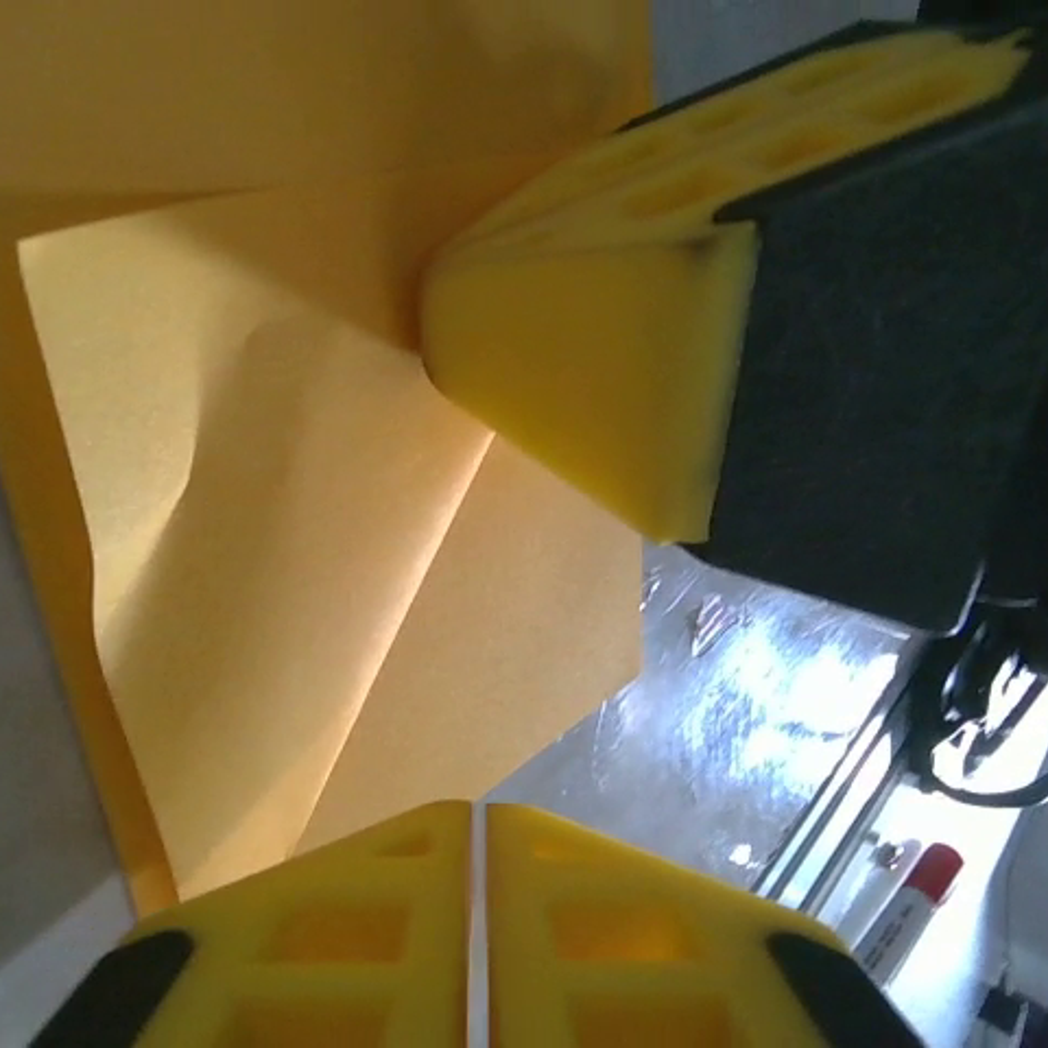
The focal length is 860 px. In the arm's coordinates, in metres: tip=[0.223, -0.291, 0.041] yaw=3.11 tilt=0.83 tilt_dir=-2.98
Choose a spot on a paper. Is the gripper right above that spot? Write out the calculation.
Paper: at (46, 114)
Spot straight below the gripper: (323, 748)
Offset right in the picture ≈ -0.024 m
Offset up in the picture ≈ 0.072 m
Picture right, in the arm's axes = (cos(yaw), sin(yaw)) = (cos(3.11), sin(3.11)) = (-1.000, 0.032)
Picture up, in the arm's axes = (-sin(yaw), cos(yaw)) = (-0.032, -1.000)
Move = offset right · picture right + offset up · picture up = -0.024 · (-1.000, 0.032) + 0.072 · (-0.032, -1.000) = (0.022, -0.073) m
Target = tip + move = (0.223, -0.291) + (0.022, -0.073) = (0.245, -0.364) m
Length of the move = √(0.022² + (-0.073)²) = 0.076 m
Lined up (within 0.02 m)? 0.076 ≥ 0.02, so no
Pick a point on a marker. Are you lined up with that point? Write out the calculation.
Marker: at (883, 950)
Spot straight below the gripper: (323, 748)
Offset right in the picture ≈ 0.235 m
Offset up in the picture ≈ -0.188 m
Picture right, in the arm's axes = (cos(yaw), sin(yaw)) = (cos(3.11), sin(3.11)) = (-1.000, 0.032)
Picture up, in the arm's axes = (-sin(yaw), cos(yaw)) = (-0.032, -1.000)
Move = offset right · picture right + offset up · picture up = 0.235 · (-1.000, 0.032) + (-0.188) · (-0.032, -1.000) = (-0.229, 0.196) m
Target = tip + move = (0.223, -0.291) + (-0.229, 0.196) = (-0.006, -0.095) m
Length of the move = √((-0.229)² + 0.196²) = 0.301 m
Lined up (within 0.02 m)? 0.301 ≥ 0.02, so no
